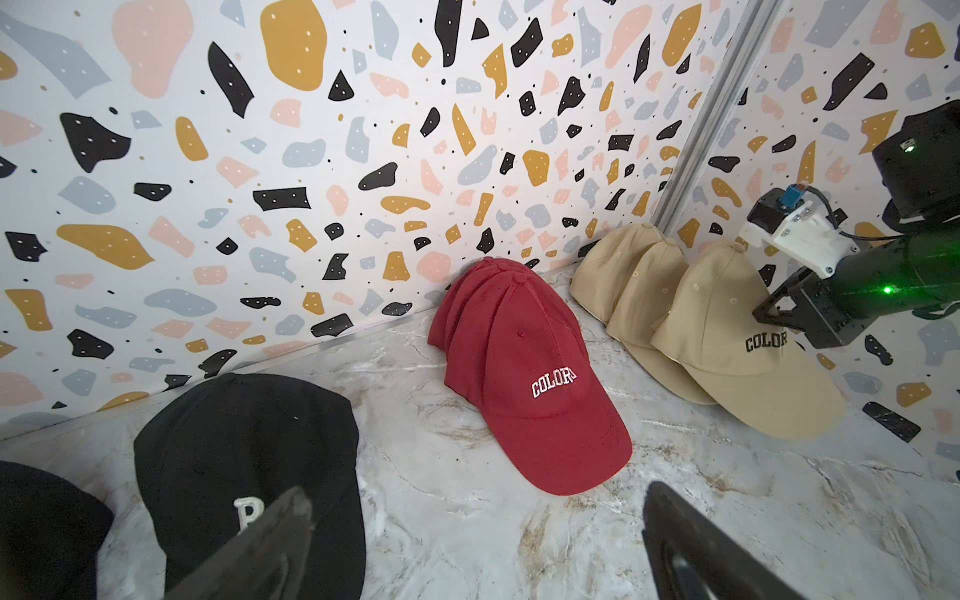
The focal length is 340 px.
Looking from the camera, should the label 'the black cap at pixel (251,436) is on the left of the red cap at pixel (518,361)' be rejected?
no

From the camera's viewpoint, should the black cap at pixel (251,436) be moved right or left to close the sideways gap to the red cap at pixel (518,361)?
right

